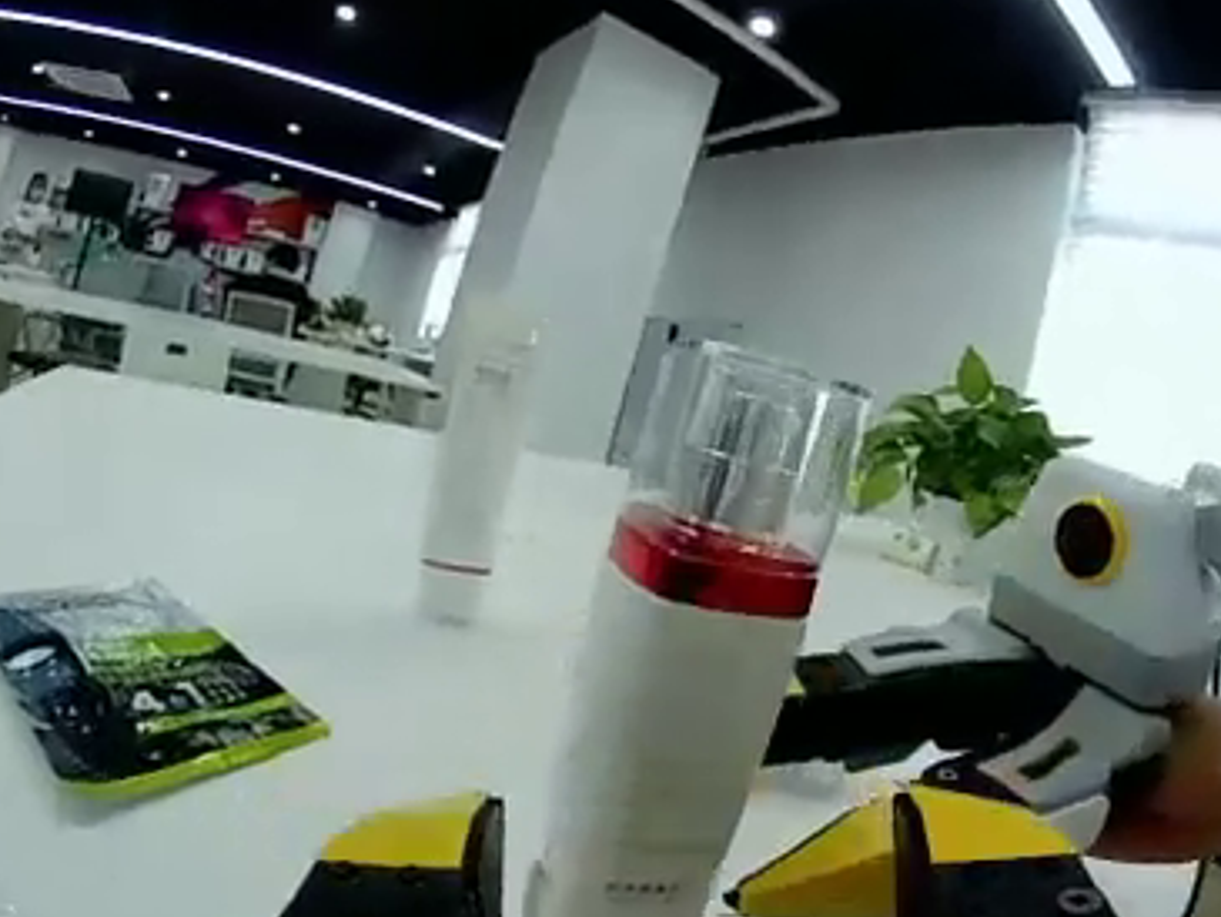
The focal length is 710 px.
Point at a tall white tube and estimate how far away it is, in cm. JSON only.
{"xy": [747, 446], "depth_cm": 12.9}
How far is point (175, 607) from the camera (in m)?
0.264
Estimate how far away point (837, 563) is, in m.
0.951
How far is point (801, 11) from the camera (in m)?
2.561
